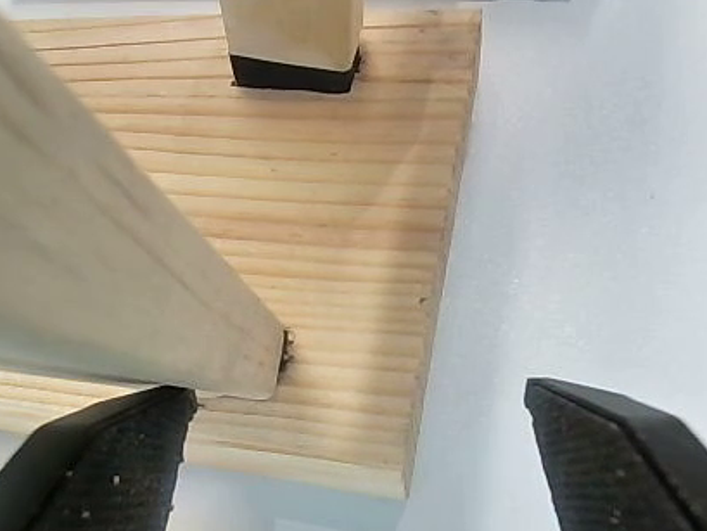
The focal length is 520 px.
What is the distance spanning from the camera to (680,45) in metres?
0.179

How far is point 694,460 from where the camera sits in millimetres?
60

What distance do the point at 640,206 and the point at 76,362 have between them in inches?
5.82

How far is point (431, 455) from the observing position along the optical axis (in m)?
0.126

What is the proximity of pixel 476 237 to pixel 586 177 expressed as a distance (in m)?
0.037

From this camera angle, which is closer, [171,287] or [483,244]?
[171,287]

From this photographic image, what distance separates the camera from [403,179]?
0.146m

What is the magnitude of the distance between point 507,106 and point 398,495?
0.412 feet

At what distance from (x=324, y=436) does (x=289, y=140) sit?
0.085m

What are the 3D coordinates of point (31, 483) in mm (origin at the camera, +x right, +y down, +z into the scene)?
(-37, 25, 56)

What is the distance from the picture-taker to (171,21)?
0.181 metres

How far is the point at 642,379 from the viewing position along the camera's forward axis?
12.6 cm

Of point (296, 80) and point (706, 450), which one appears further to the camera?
point (296, 80)

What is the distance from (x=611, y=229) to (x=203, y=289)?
118mm

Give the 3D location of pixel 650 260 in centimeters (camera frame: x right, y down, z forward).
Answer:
(7.9, -0.1, 14.3)

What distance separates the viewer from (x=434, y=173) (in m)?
0.145

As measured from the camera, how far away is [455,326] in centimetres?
14.2

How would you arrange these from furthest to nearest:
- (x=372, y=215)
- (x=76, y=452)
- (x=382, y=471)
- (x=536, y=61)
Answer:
(x=536, y=61)
(x=372, y=215)
(x=382, y=471)
(x=76, y=452)

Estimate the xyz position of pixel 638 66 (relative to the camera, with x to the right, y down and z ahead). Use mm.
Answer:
(88, -60, 177)

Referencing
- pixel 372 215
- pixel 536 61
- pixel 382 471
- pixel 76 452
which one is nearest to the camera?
pixel 76 452

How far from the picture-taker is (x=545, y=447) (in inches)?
3.45

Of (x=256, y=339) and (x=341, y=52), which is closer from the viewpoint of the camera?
(x=256, y=339)

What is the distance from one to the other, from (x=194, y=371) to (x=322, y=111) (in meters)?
0.101
